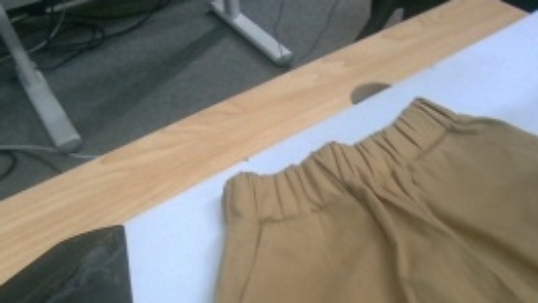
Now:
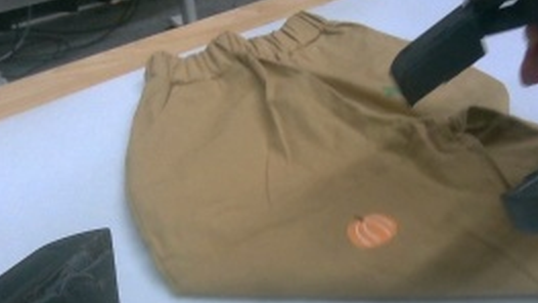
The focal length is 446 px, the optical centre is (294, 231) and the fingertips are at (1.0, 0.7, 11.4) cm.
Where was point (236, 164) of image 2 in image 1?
out of view
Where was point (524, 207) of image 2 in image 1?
out of view
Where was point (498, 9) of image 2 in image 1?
out of view
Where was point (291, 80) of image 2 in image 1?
[434, 247]
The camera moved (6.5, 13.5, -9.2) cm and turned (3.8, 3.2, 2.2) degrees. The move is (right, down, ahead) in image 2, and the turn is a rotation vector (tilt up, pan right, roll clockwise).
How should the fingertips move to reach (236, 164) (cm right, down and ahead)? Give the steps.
Same point in image 1: out of view, so can't triangulate
Depth ≈ 30.4 cm
Right of the camera = (x − centre x) × depth ÷ focal length = (236 − 294) × 30.4 ÷ 446 = -4.0 cm
Down from the camera = (y − centre y) × depth ÷ focal length = (164 − 231) × 30.4 ÷ 446 = -4.6 cm
Offset = (right, down, depth) − fingertips = (-4.0, -4.6, 30.4) − (1.0, 0.7, 11.4) = (-5.0, -5.3, 19.0) cm
If I closed now, would that point be between the fingertips? no
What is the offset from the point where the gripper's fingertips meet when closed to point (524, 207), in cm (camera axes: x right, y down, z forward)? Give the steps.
Same point in image 1: out of view, so can't triangulate
Depth ≈ 13.0 cm
Right of the camera = (x − centre x) × depth ÷ focal length = (524 − 294) × 13.0 ÷ 446 = 6.7 cm
Down from the camera = (y − centre y) × depth ÷ focal length = (207 − 231) × 13.0 ÷ 446 = -0.7 cm
Offset = (right, down, depth) − fingertips = (6.7, -0.7, 13.0) − (1.0, 0.7, 11.4) = (5.7, -1.4, 1.6) cm
If I closed now, would that point be between the fingertips? no
